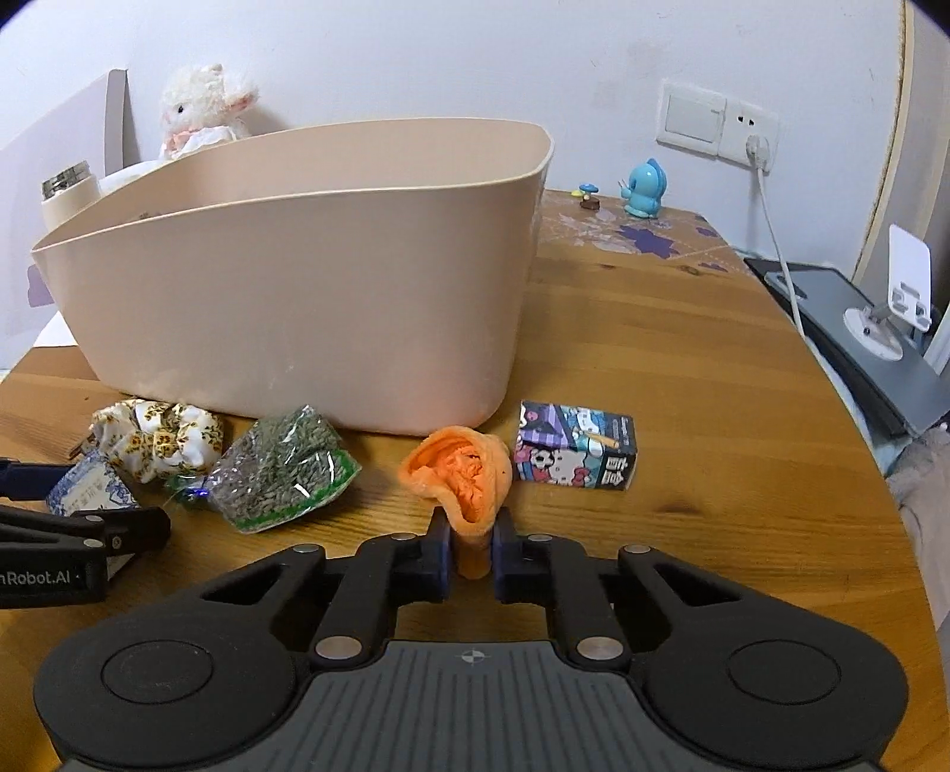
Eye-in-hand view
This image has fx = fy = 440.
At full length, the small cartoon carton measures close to 0.049 m.
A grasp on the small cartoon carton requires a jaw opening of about 0.033 m.
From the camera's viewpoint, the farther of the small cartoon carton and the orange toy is the small cartoon carton.
